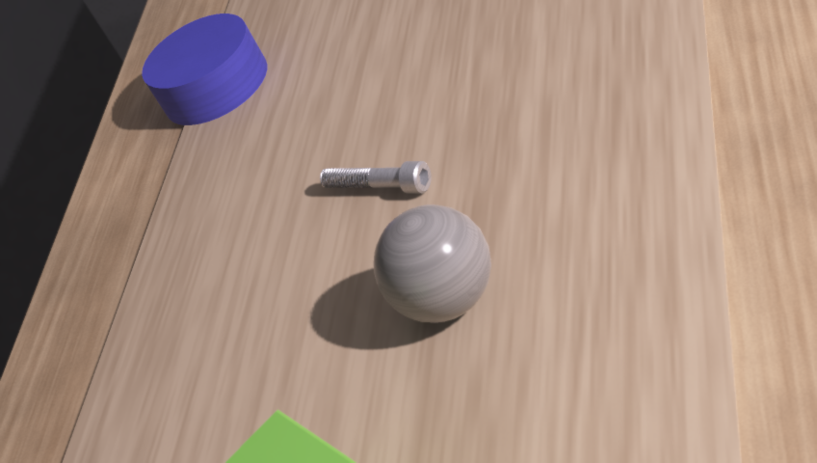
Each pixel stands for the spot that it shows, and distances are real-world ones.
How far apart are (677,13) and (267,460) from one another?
0.860ft

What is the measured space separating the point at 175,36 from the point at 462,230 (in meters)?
0.253

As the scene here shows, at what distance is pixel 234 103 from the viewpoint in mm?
605

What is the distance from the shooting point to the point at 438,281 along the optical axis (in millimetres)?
427

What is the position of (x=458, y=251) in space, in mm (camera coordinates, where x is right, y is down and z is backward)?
(16, 6, -429)

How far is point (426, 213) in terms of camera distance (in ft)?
1.430

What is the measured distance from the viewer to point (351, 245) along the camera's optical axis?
503 millimetres

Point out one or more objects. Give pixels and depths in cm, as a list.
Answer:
- cylinder (205,69): 59.6 cm
- bolt (372,177): 51.3 cm

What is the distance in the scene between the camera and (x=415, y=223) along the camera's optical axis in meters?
0.433

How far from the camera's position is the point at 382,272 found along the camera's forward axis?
43.5 cm

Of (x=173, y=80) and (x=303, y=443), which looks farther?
(x=173, y=80)

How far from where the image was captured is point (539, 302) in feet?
1.453

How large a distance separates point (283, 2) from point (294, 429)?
33.2cm

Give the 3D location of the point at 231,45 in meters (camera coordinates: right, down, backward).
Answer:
(-0.081, -0.085, -0.602)

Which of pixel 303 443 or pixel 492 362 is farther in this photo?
pixel 492 362

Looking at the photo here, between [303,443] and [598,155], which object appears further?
[598,155]

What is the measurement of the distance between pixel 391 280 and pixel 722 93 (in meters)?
0.148

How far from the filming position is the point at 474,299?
0.439 m
